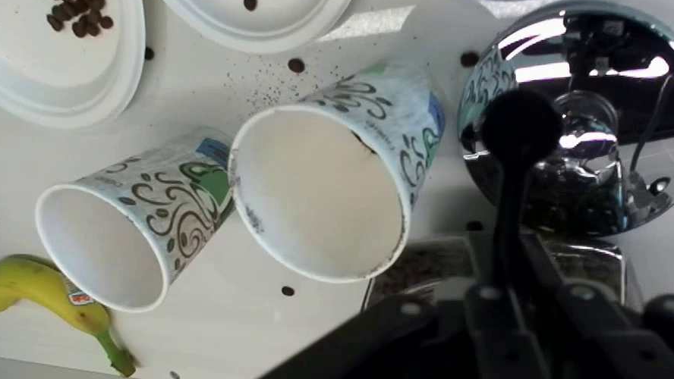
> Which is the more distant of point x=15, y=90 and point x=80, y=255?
point x=15, y=90
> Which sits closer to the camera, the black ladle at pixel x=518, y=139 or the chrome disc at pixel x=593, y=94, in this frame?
black ladle
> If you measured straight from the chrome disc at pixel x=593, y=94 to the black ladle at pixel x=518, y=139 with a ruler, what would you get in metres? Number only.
0.155
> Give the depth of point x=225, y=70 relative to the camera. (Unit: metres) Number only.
0.375
